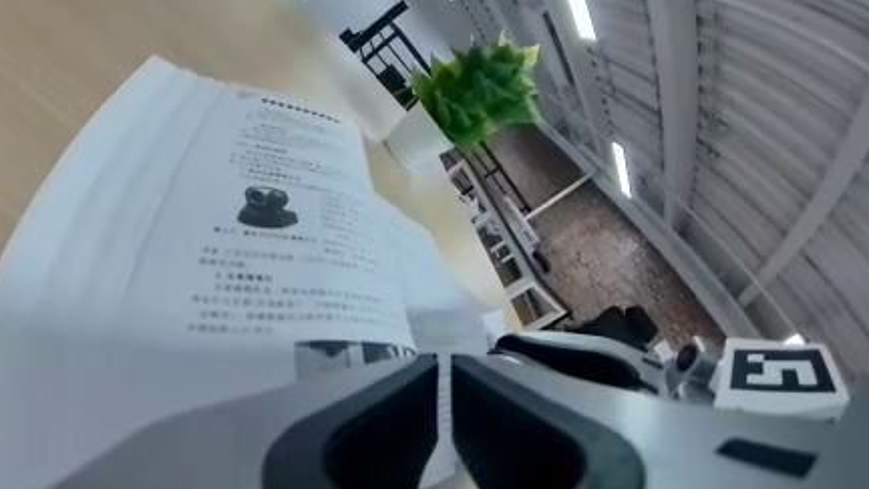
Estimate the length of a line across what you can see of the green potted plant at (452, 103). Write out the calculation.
True span ~ 24.3 cm
Edges: (397, 125), (530, 73)
Span in the image = sqrt((530 - 397)**2 + (125 - 73)**2) = 143 px
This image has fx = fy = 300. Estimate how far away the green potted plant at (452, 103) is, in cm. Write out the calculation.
Depth = focal length * true span / span in the image = 300 * 24.3 / 143 = 51.0 cm
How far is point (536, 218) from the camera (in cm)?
451.9
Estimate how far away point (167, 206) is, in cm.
11.1
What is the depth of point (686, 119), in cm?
252.5
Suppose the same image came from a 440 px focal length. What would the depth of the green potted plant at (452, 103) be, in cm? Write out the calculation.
Depth = focal length * true span / span in the image = 440 * 24.3 / 143 = 74.8 cm
